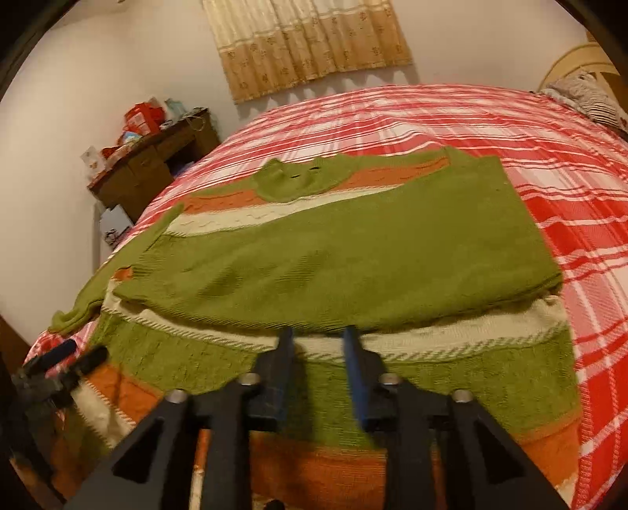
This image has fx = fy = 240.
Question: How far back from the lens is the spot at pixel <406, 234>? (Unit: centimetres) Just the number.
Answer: 15.0

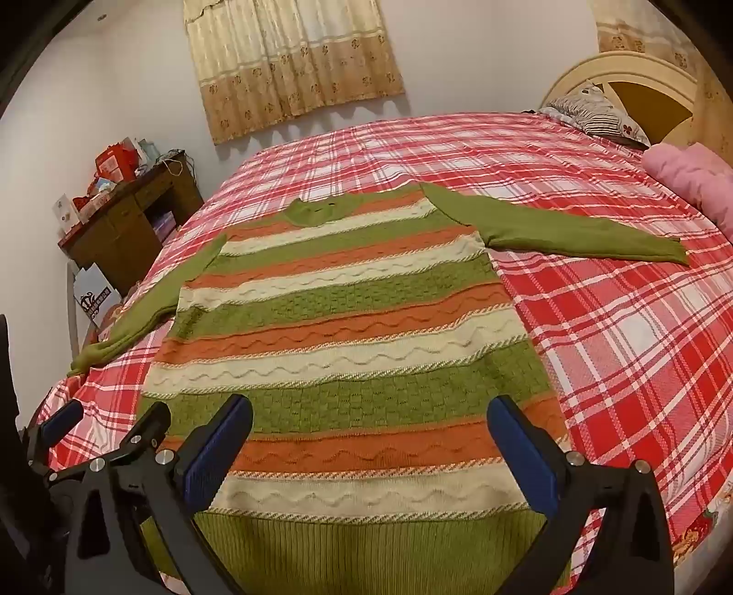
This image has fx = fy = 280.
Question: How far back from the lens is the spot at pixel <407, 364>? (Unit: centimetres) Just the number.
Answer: 21.3

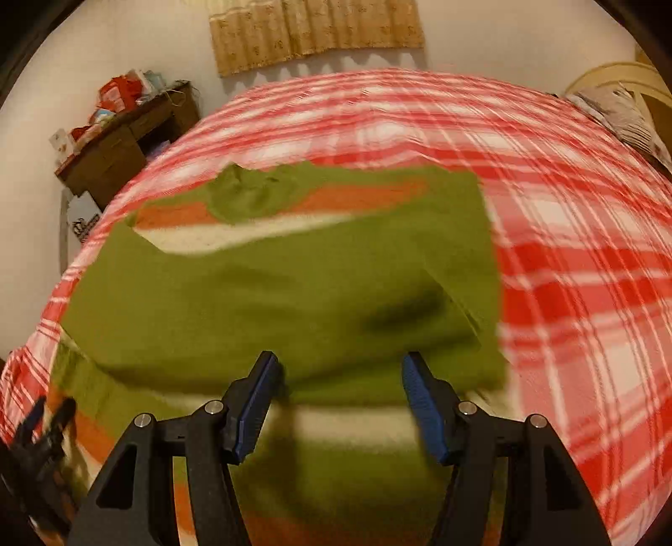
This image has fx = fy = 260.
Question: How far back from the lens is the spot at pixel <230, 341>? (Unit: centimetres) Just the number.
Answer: 13.5

